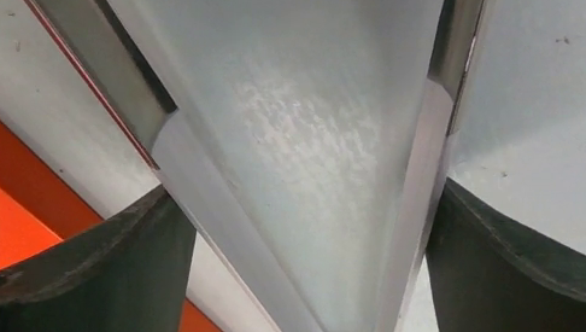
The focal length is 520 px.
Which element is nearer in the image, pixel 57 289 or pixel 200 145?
pixel 57 289

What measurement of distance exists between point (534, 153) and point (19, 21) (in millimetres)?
136

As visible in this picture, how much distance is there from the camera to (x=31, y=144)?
14.6cm

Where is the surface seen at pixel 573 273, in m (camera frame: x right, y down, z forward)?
(0.043, 0.016, 0.079)

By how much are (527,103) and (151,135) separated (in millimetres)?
99

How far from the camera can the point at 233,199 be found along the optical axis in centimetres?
15.7

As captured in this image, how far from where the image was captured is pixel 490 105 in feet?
0.430

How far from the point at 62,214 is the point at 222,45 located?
0.231 feet

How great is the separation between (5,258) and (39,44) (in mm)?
85

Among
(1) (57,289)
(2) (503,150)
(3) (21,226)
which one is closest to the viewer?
(1) (57,289)

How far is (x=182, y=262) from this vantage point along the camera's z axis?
133 millimetres

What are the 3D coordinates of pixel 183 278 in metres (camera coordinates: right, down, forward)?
(-0.027, 0.028, 0.134)

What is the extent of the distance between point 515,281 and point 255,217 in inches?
3.70

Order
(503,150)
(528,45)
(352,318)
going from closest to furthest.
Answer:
(528,45) → (503,150) → (352,318)

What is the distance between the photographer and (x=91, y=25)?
0.396 ft

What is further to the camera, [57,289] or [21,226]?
[21,226]

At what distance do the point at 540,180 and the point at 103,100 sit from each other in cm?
12.3

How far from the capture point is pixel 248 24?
0.119 meters

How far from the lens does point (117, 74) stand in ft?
0.422

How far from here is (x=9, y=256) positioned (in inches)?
6.89

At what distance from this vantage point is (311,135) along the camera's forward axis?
14.0 cm

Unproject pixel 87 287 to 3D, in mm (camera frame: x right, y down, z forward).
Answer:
(-30, 18, 78)

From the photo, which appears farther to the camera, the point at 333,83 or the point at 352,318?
the point at 352,318
